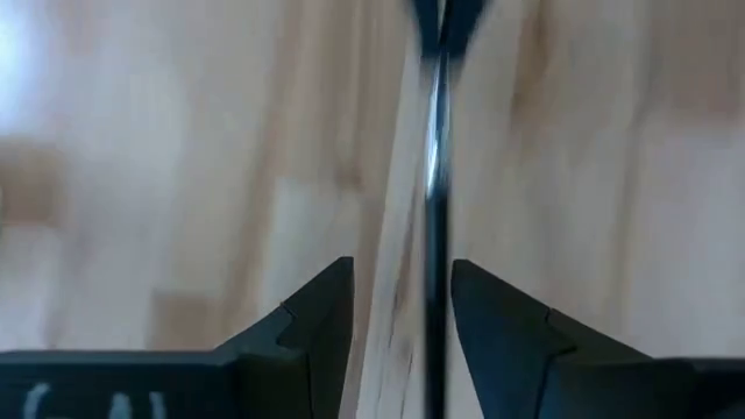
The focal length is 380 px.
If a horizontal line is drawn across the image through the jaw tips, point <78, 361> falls below it.
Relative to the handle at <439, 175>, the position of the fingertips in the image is lower.
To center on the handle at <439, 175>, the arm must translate right.
